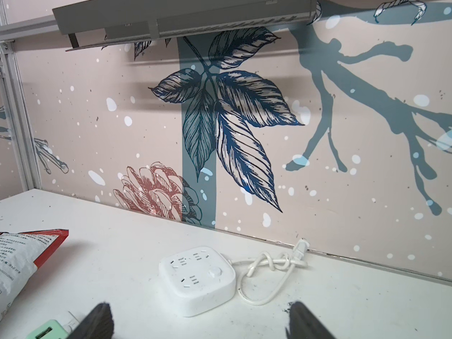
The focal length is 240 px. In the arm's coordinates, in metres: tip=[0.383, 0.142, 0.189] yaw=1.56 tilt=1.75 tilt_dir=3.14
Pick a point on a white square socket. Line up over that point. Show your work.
White square socket: pixel (196, 280)
Where the gripper would land: below the image
Offset right in the image ≈ 0.002 m
Offset up in the image ≈ 0.202 m
Image right, in the arm's axes = (cos(yaw), sin(yaw)) = (cos(1.56), sin(1.56)) = (0.011, 1.000)
Image up, in the arm's axes = (-sin(yaw), cos(yaw)) = (-1.000, 0.011)
Move = offset right × image right + offset up × image up = 0.002 × (0.011, 1.000) + 0.202 × (-1.000, 0.011) = (-0.202, 0.004) m
Target = tip + move = (0.383, 0.142) + (-0.202, 0.004) = (0.181, 0.146) m
Distance to move = √((-0.202)² + 0.004²) = 0.202 m
Already lined up (within 0.02 m)? 0.202 ≥ 0.02, so no
